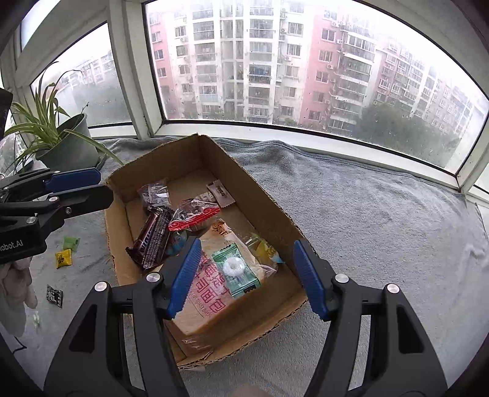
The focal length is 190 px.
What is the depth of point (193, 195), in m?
0.270
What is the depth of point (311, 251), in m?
0.096
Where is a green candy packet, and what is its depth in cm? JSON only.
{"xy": [241, 280], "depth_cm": 14.2}
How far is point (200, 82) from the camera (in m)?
0.308
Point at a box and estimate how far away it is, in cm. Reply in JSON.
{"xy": [192, 162], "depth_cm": 29.5}
